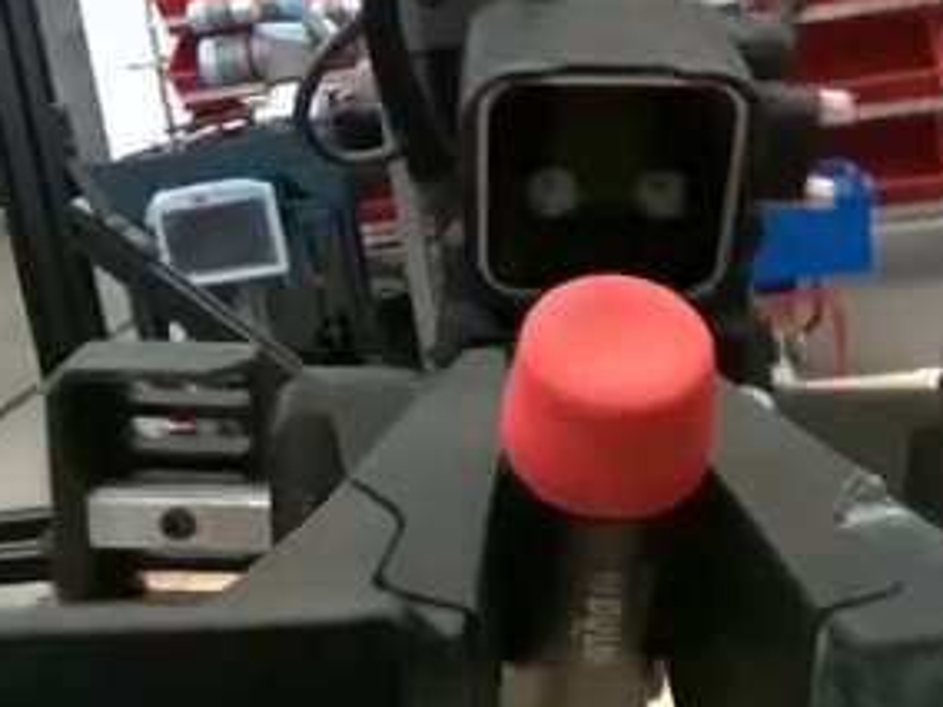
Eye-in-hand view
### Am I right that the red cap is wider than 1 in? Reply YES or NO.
NO

